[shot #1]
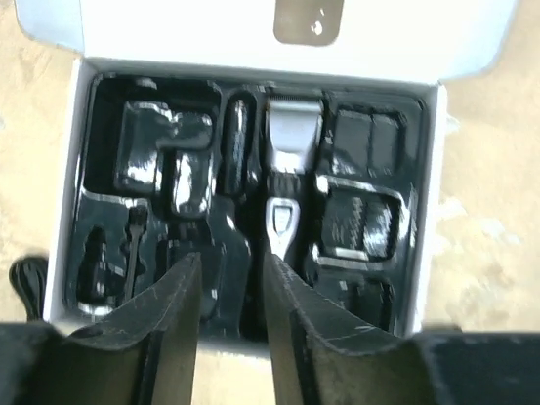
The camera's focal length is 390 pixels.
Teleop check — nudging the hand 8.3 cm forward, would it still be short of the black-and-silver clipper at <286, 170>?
yes
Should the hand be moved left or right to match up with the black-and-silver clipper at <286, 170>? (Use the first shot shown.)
right
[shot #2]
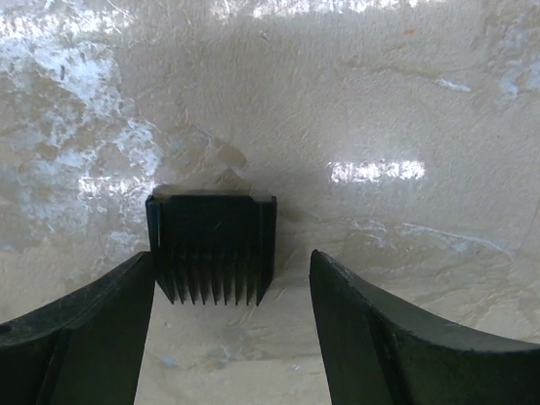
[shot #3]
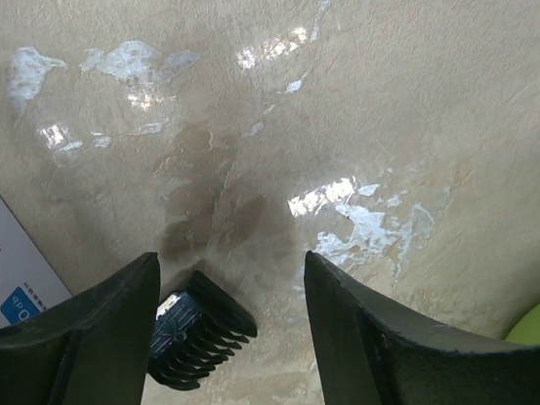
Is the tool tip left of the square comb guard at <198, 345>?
no
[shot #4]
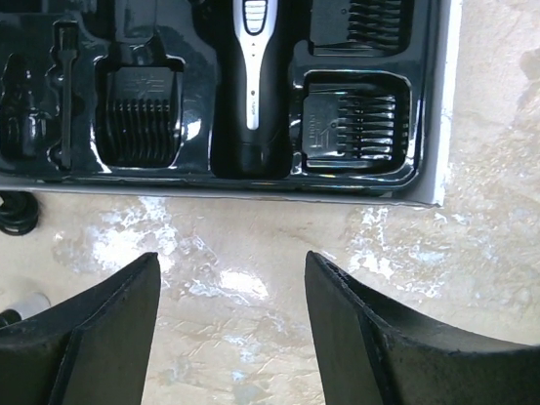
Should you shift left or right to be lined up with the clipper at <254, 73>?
right
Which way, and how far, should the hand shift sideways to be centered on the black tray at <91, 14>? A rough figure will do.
left: 8 cm
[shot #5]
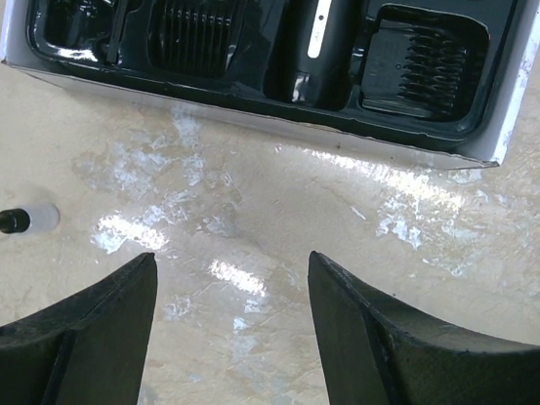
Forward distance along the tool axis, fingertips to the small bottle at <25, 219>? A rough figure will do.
~7 cm
